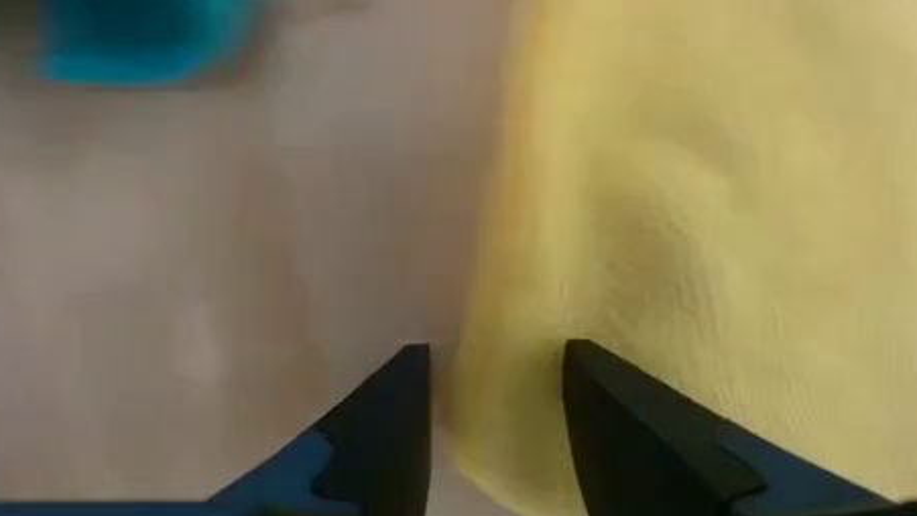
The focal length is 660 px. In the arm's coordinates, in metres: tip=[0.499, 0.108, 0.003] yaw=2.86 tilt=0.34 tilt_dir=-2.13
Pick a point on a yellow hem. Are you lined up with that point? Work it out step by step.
Yellow hem: pixel (493, 423)
Spot straight below the gripper: (494, 371)
Offset right in the picture ≈ -0.001 m
Offset up in the picture ≈ -0.008 m
Picture right, in the arm's axes = (cos(yaw), sin(yaw)) = (cos(2.86), sin(2.86)) = (-0.961, 0.278)
Picture up, in the arm's axes = (-sin(yaw), cos(yaw)) = (-0.278, -0.961)
Move = offset right × picture right + offset up × picture up = -0.001 × (-0.961, 0.278) + (-0.008) × (-0.278, -0.961) = (0.003, 0.007) m
New position = tip + move = (0.499, 0.108) + (0.003, 0.007) = (0.502, 0.115) m
Length of the move = √(0.003² + 0.007²) = 0.008 m
Lined up (within 0.02 m)? 0.008 < 0.02, so yes
